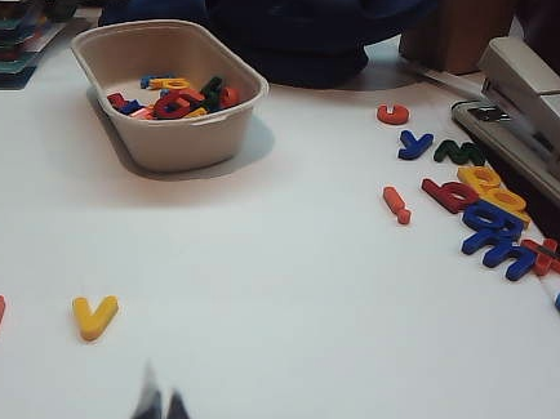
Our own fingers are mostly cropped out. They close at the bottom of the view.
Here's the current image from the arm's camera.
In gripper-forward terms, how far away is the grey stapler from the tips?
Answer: 11.8 in
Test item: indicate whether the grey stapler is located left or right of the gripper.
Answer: right
